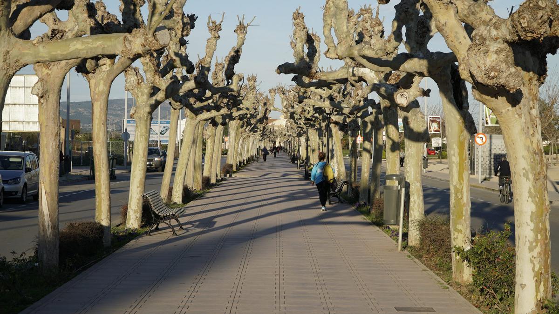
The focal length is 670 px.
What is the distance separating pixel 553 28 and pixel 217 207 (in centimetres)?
1634

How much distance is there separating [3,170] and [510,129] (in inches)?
824

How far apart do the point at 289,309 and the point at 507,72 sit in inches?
144

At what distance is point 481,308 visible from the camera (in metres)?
8.16

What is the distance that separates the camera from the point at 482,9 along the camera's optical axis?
7082 mm

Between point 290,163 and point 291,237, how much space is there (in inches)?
2531

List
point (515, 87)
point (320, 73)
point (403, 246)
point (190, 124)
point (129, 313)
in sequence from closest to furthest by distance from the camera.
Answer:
point (515, 87), point (129, 313), point (403, 246), point (320, 73), point (190, 124)

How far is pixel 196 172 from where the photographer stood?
2928 centimetres

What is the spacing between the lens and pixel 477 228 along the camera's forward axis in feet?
54.4

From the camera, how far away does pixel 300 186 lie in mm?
33938

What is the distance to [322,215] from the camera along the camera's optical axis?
19.4 metres

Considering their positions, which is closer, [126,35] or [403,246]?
[126,35]

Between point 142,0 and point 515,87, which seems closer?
point 515,87

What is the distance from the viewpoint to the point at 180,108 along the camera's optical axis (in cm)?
2180

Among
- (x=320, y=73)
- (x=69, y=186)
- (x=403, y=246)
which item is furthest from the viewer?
(x=69, y=186)

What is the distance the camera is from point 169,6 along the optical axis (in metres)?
8.28

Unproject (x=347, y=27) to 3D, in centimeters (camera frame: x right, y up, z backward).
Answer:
(144, 273, -1423)

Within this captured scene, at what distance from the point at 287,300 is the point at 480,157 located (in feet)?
112

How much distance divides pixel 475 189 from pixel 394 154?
2186 centimetres

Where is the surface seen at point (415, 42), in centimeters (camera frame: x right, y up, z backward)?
(238, 201, -1176)

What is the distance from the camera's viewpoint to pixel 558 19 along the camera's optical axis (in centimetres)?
582

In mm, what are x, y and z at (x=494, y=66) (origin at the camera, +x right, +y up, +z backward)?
(1953, 823, -6113)
